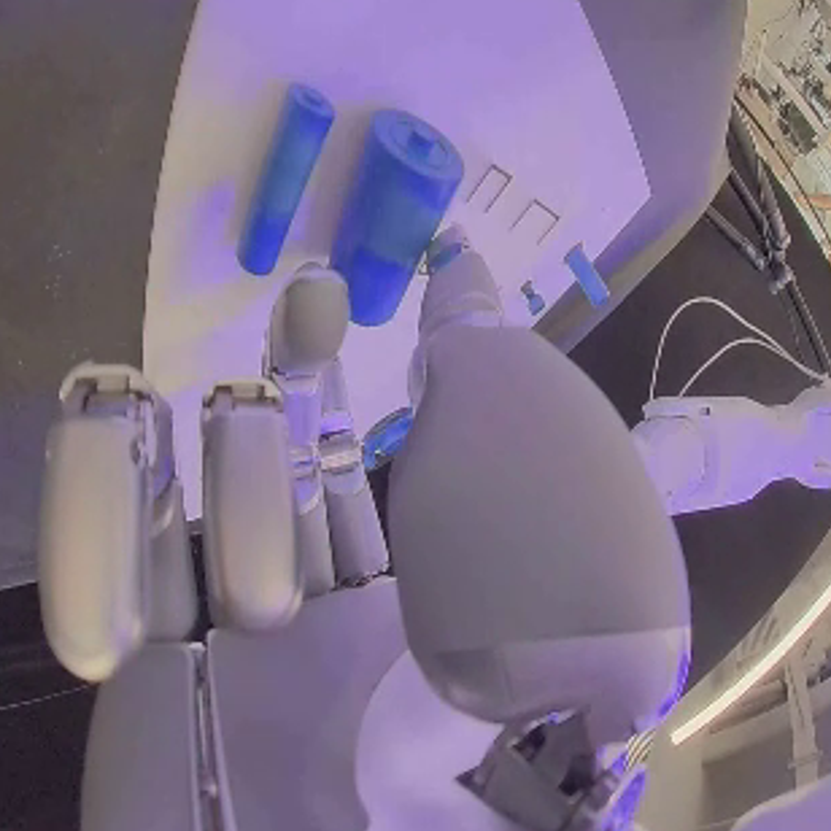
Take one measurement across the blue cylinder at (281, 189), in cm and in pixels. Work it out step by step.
True size ≈ 5.0 cm
Edges: (254, 273), (315, 89)
Size in pixels = √((315 - 254)² + (273 - 89)²) = 194 px
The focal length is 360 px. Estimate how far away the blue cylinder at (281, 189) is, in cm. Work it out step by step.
Depth = focal length × true size / size in pixels = 360 × 5.0 / 194 = 9.3 cm
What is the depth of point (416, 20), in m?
0.09
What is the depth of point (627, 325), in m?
0.70
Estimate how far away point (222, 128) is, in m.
0.09
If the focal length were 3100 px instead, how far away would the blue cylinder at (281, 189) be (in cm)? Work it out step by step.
Depth = focal length × true size / size in pixels = 3100 × 5.0 / 194 = 79.9 cm
